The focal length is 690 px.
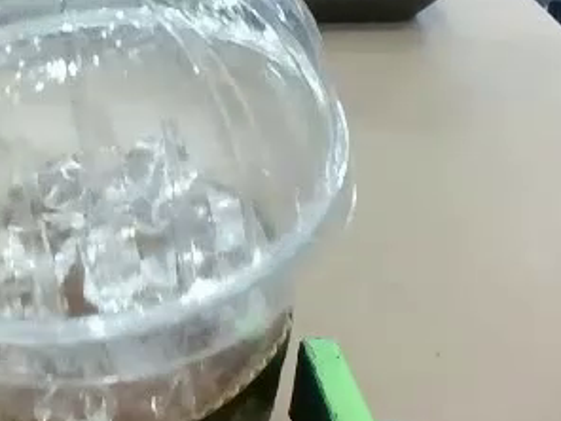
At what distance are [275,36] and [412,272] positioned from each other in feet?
0.714

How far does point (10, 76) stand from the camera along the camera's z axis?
0.081 meters

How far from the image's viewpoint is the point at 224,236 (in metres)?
0.088

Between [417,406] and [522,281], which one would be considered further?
[522,281]

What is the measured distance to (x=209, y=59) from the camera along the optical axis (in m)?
0.088

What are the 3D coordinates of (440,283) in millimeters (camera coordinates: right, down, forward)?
(70, 32, 294)

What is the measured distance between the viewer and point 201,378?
10.6 centimetres

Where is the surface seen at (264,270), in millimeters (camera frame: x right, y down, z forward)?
(-2, 8, 90)

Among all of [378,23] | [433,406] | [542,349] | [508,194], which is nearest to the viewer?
[433,406]

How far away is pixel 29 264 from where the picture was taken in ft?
0.264

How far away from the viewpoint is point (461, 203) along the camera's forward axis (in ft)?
1.100

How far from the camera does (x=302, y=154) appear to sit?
0.308 ft

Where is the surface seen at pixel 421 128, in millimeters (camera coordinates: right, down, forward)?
(81, -46, 385)

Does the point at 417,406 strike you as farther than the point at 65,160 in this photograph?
Yes

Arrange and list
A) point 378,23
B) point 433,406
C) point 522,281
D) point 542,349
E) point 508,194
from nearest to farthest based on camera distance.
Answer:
point 433,406
point 542,349
point 522,281
point 508,194
point 378,23

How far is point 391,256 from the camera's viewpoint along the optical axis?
30.6cm

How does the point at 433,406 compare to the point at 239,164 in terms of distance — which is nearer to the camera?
the point at 239,164

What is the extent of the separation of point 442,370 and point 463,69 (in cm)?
24.5

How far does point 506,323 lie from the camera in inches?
10.97

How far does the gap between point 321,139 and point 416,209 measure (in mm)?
241

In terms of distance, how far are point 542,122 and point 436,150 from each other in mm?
82
